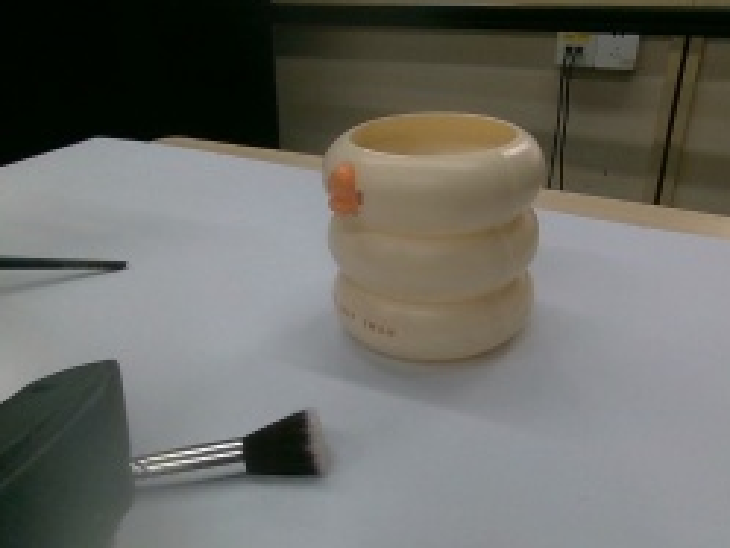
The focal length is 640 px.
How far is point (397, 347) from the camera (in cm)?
29.8
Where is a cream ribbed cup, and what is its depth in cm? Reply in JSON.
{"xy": [435, 235], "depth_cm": 26.7}
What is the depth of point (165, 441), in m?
0.265
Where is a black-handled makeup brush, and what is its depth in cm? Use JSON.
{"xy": [262, 446], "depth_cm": 24.1}
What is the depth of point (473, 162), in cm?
25.7
